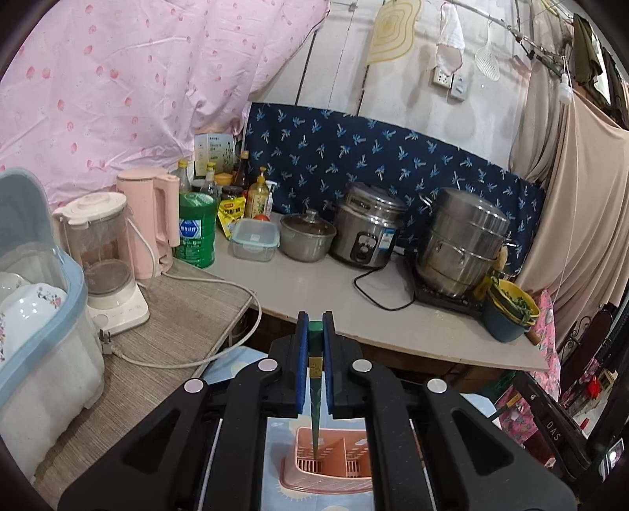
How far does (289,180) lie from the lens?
1.066m

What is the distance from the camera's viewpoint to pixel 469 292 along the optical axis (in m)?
0.705

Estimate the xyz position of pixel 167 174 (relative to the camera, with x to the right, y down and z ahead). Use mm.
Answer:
(-305, -166, 412)

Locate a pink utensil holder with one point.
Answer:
(328, 468)

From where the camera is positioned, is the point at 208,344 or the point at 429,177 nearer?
the point at 208,344

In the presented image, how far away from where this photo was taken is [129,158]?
1.460ft

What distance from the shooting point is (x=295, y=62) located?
87.3 centimetres

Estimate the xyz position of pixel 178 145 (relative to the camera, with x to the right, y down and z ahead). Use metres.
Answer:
(-0.434, -0.347, 0.620)

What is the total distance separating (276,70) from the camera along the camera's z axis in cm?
83.7

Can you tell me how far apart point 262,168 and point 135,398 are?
0.827 m

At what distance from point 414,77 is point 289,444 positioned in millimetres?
1319

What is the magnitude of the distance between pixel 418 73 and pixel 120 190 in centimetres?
119.4

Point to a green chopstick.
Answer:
(315, 377)

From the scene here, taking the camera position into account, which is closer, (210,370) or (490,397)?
(210,370)

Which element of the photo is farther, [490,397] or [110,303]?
[490,397]

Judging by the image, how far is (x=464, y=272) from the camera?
64.3cm

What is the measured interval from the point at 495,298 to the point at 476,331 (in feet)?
0.422

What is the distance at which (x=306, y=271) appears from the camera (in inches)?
29.24

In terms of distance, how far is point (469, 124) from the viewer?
84.5cm
